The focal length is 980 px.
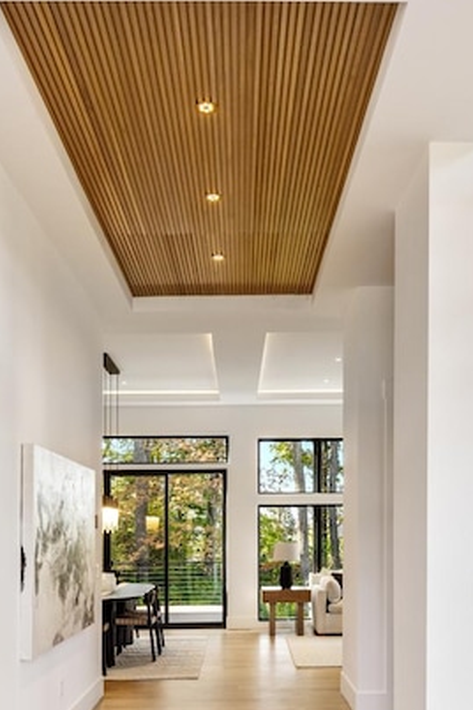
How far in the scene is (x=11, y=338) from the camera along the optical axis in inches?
183

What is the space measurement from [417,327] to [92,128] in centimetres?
171

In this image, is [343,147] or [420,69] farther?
[343,147]

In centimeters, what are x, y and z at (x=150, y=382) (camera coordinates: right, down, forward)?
(-106, 36, 1218)

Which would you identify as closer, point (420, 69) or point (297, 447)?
point (420, 69)

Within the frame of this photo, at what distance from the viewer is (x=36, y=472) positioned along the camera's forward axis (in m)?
4.85

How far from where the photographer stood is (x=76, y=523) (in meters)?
5.89

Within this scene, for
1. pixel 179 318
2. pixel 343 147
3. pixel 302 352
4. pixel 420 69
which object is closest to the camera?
pixel 420 69

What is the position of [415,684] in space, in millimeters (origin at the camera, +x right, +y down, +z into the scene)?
(835, 1531, 4393)

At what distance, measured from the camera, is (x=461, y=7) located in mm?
3310

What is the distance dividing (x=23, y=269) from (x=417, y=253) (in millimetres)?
1928

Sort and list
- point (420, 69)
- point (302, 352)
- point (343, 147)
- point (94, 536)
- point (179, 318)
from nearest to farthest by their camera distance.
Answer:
point (420, 69), point (343, 147), point (94, 536), point (179, 318), point (302, 352)

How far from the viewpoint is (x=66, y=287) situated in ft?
20.3

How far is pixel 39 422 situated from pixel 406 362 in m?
1.98

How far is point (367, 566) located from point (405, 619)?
1.81m

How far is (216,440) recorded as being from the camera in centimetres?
1291

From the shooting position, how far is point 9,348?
462cm

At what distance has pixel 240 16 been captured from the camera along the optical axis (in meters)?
3.58

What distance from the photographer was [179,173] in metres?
5.05

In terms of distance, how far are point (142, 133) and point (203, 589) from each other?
29.6ft

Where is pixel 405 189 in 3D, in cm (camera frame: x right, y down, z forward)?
(83, -79, 496)

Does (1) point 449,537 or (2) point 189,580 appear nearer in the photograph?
(1) point 449,537

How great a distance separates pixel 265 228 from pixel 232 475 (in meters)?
7.23
